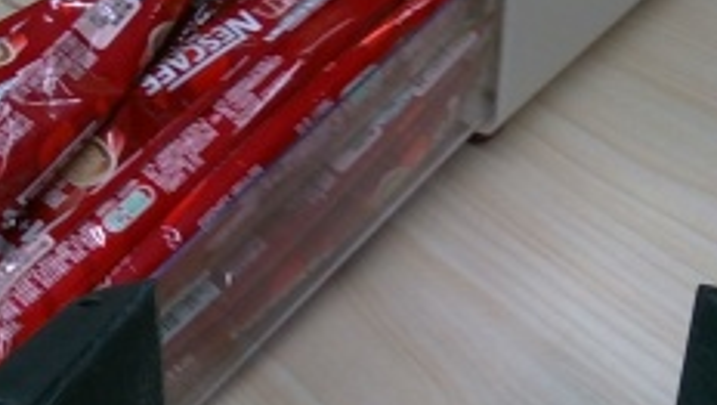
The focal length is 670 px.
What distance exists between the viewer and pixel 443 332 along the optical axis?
0.201 meters

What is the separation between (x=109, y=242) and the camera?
0.498ft

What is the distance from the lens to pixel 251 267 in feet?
0.562

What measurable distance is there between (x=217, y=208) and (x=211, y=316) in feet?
0.110

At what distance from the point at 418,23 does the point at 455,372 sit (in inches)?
3.81

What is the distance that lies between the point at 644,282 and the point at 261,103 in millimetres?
127

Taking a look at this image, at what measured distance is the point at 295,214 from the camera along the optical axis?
0.174m

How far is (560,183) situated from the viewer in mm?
232

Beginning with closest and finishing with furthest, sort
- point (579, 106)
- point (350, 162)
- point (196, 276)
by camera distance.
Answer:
point (196, 276) < point (350, 162) < point (579, 106)

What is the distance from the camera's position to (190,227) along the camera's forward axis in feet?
0.493

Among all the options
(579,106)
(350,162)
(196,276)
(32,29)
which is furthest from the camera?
(579,106)

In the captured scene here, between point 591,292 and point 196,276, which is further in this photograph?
point 591,292

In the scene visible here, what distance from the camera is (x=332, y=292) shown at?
0.699 ft

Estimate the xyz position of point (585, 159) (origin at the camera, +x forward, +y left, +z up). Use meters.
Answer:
(0.238, -0.080, 0.015)

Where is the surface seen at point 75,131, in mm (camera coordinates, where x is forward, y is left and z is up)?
(169, 71, 18)

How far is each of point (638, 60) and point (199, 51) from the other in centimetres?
17.0

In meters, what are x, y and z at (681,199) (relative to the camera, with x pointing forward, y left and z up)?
(0.224, -0.107, 0.001)

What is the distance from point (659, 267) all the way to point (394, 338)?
0.086 metres

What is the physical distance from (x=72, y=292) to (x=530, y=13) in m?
0.144

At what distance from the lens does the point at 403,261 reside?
0.218m

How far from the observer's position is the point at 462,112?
208 millimetres

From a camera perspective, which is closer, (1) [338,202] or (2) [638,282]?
(1) [338,202]
